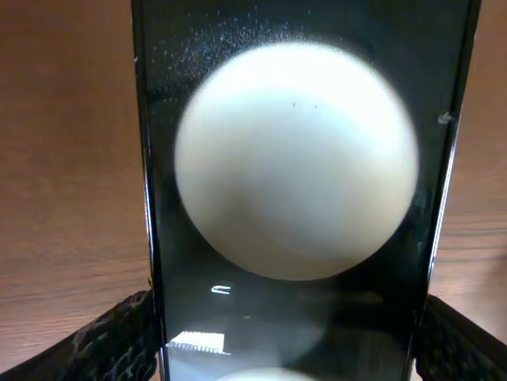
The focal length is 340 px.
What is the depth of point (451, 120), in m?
0.078
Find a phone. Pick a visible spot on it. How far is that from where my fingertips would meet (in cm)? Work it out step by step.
Where the fingertips would meet: pixel (289, 313), depth ≈ 9.5 cm
Phone: pixel (324, 328), depth ≈ 9.3 cm
Forward = object depth - fingertip depth = 9.3 - 9.5 = -0.2 cm
Right of the fingertips ≈ 1.0 cm
Down from the fingertips ≈ 0.4 cm
Total distance = sqrt(forward^2 + right^2 + down^2) = sqrt((-0.2)^2 + 1.0^2 + 0.4^2) = 1.1 cm
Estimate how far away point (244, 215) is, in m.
0.082
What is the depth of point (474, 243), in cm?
27.6
